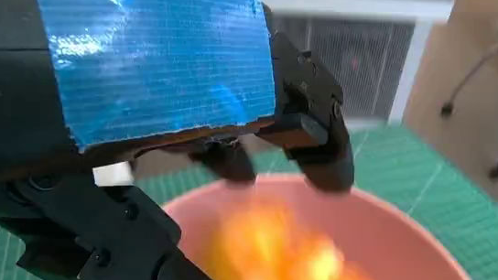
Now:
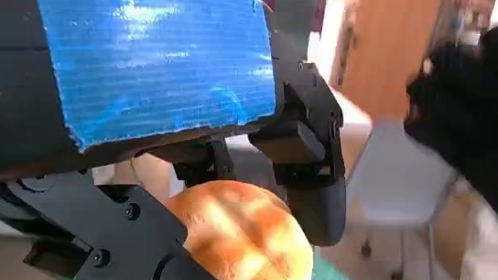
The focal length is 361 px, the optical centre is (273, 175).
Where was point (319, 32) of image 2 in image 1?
out of view
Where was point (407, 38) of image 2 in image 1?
out of view
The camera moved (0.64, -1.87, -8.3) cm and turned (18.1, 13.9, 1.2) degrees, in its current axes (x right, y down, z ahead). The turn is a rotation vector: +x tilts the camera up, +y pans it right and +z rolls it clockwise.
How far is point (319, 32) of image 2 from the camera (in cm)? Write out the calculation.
Same point in image 1: out of view, so can't triangulate
Estimated depth ≈ 137.5 cm
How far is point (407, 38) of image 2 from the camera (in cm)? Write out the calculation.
Same point in image 1: out of view, so can't triangulate
Estimated depth ≈ 356.0 cm
